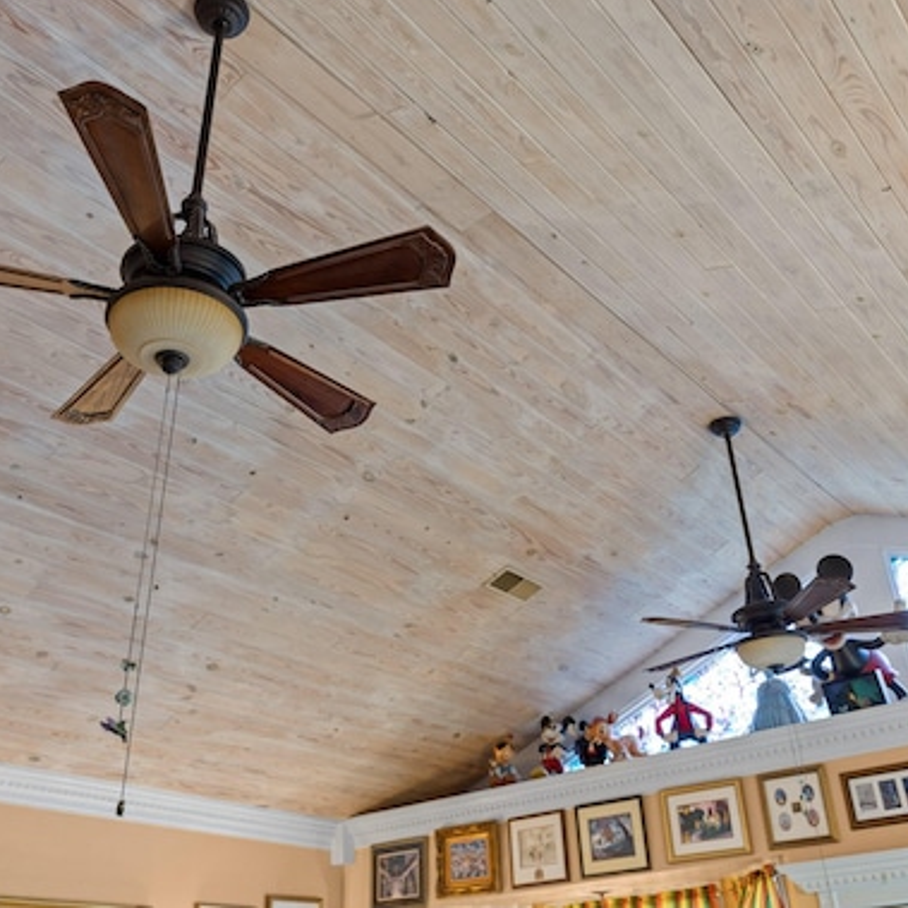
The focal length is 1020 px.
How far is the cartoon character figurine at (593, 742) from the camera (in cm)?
548.4
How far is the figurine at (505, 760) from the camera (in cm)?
573.4
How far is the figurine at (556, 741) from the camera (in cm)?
566.6
